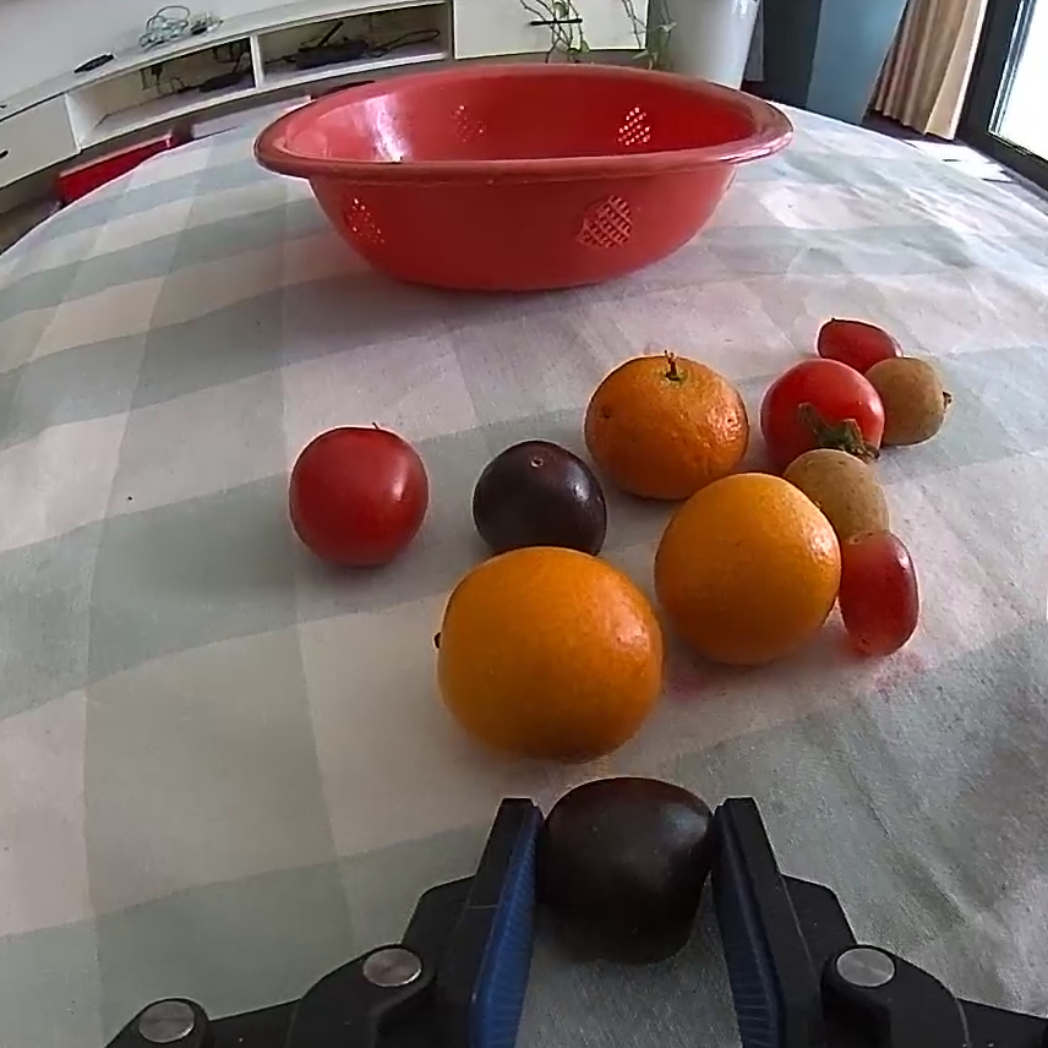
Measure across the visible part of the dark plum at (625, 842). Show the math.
Actual span ≈ 2.4 cm
Endpoints: (617, 938), (632, 778)
Apparent span = √((632 − 617)² + (938 − 778)²) = 161 px
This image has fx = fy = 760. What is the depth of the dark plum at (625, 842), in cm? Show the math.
Depth = focal length × actual span ÷ apparent span = 760 × 2.4 ÷ 161 = 11.3 cm
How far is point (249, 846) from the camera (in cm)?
12.2
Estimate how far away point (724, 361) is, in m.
0.22
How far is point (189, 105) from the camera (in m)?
1.32
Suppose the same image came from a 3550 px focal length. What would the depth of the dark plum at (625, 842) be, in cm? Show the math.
Depth = focal length × actual span ÷ apparent span = 3550 × 2.4 ÷ 161 = 52.9 cm
